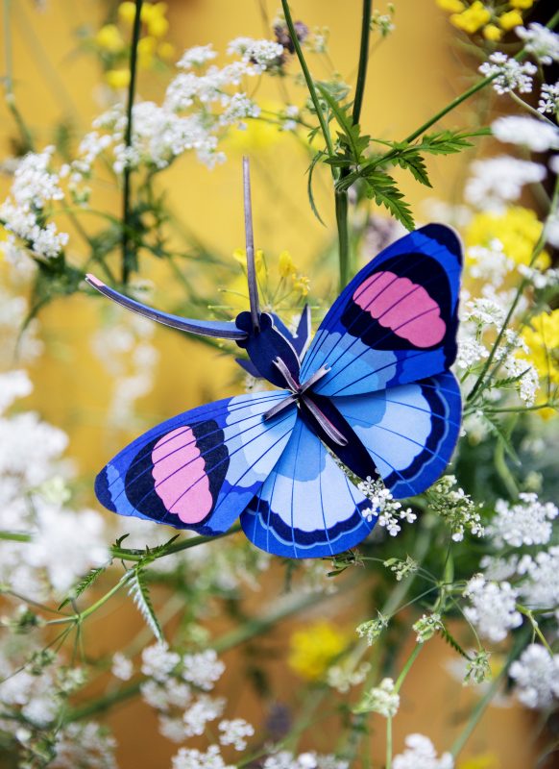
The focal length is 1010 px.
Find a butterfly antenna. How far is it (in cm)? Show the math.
Location: (251, 248)
Opposite edges: (245, 158), (256, 331)
Span in pixels = √((256 − 245)² + (331 − 158)²) = 173 px
Physical span ≈ 5.2 cm
Depth = focal length × physical span ÷ span in pixels = 1010 × 5.2 ÷ 173 = 30.4 cm
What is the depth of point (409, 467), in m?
0.311
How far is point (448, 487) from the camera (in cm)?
32.1
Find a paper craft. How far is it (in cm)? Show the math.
Location: (312, 409)
Opposite edges: (157, 521), (456, 302)
Span in pixels = √((456 − 157)² + (521 − 302)²) = 371 px
Physical span ≈ 11.6 cm
Depth = focal length × physical span ÷ span in pixels = 1010 × 11.6 ÷ 371 = 31.6 cm
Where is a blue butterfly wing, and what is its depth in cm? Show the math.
Location: (199, 463)
Opposite edges: (105, 506), (295, 419)
Span in pixels = √((295 − 105)² + (506 − 419)²) = 209 px
Physical span ≈ 6.6 cm
Depth = focal length × physical span ÷ span in pixels = 1010 × 6.6 ÷ 209 = 31.9 cm
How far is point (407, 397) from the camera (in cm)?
31.3
